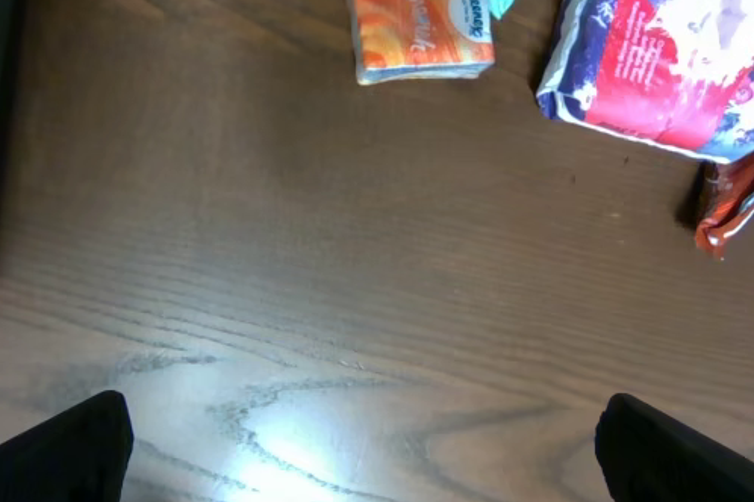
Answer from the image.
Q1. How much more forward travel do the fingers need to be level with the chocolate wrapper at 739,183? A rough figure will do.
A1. 8 in.

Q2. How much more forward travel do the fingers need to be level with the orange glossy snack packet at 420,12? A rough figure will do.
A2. 8 in.

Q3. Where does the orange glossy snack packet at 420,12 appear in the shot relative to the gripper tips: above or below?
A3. The orange glossy snack packet at 420,12 appears above the gripper tips in the shot.

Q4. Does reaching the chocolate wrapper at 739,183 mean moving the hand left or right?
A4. Hmm, right.

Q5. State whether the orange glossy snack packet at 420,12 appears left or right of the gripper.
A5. right

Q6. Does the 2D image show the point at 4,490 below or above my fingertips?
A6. In the 2D image, the point at 4,490 is below the fingertips.

